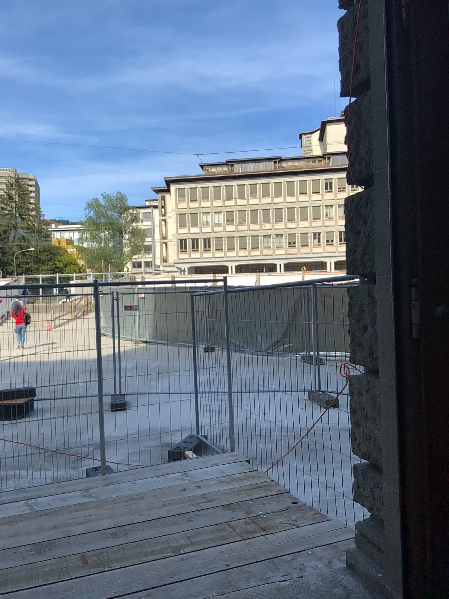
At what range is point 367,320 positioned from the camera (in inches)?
106

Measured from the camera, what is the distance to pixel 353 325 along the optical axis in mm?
2854

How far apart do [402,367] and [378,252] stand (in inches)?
26.3

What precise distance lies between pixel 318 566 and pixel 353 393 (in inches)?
39.6

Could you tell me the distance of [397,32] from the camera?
196cm

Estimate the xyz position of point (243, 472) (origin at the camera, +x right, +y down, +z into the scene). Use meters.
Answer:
(0.17, 1.58, 4.40)

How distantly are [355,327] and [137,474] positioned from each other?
272 cm

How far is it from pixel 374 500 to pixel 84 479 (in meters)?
2.79

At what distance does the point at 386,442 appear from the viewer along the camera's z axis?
2.46 meters

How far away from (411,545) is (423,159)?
1.51 metres

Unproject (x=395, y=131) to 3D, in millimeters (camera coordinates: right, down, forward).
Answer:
(684, -645, 1989)

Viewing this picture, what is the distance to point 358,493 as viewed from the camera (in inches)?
113

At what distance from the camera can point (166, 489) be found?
4.08m

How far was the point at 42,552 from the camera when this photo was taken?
3123 mm

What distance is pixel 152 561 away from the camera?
2.96m

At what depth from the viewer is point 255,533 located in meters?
3.26

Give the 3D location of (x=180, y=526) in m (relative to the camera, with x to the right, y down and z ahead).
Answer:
(-0.30, 1.59, 3.39)
